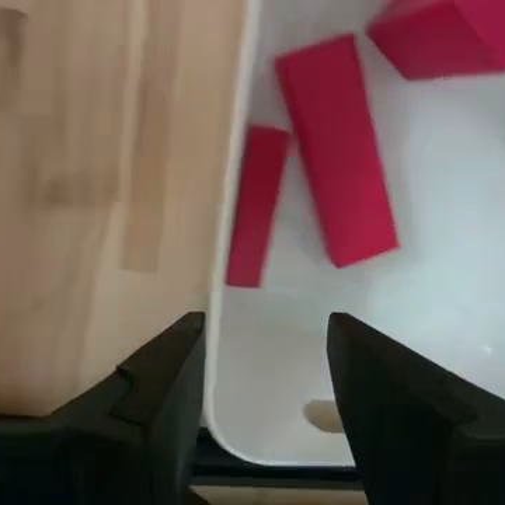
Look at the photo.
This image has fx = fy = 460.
With y growing downward, would a filter keeping objects whose y is smaller than the y of the longer red block @ (265, 139) keep the orange-red cube block @ (441, 37)?
Options: no | yes
yes
Counting objects from the left edge of the photo, would the longer red block @ (265, 139) be counted before the orange-red cube block @ (441, 37)?
Options: yes | no
yes
Which image direction, right or left, takes a centred tool toward the orange-red cube block @ (441, 37)?
Options: right | left
right
